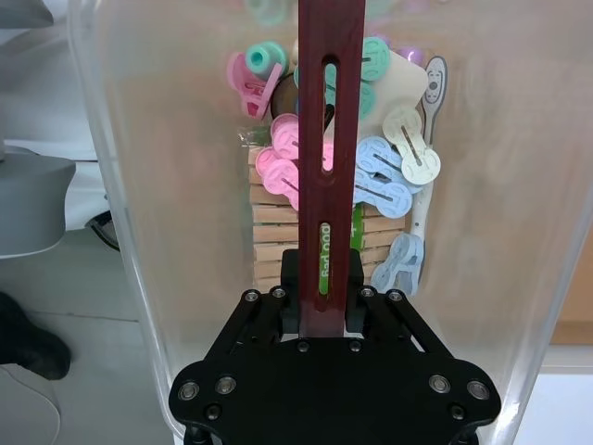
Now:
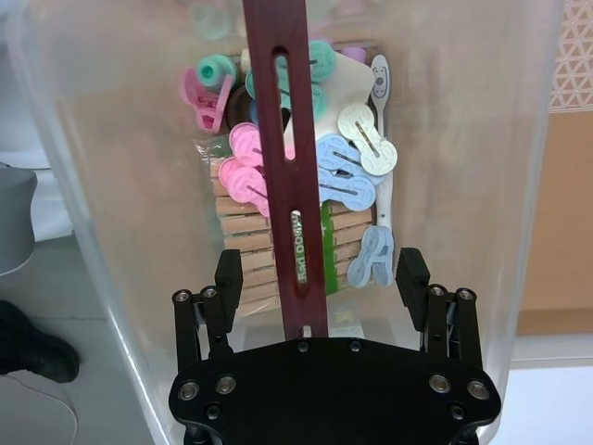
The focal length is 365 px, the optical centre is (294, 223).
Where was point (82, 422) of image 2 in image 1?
[65, 423]
